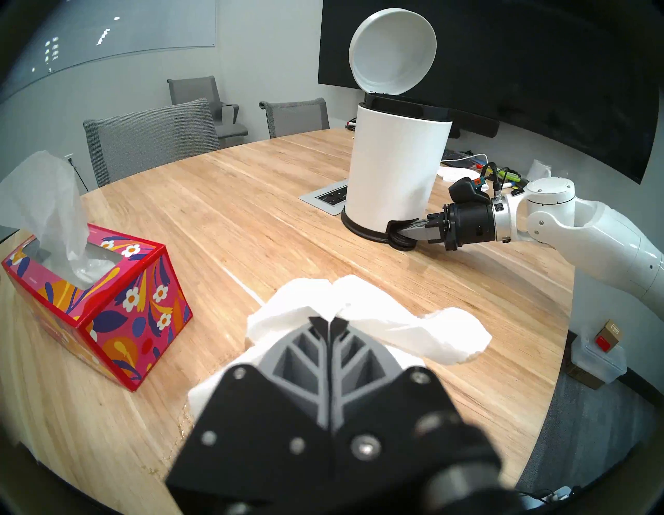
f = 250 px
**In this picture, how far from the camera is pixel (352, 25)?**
110.8 cm

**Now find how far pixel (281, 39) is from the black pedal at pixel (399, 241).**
188.9 cm

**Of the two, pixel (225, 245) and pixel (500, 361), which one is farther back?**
pixel (225, 245)

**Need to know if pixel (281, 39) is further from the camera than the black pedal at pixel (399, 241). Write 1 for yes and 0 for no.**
1

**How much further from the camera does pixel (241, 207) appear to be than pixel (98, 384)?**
33.5 cm

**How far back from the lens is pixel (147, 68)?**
169.3 cm

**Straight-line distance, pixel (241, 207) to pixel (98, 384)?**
43.0 cm

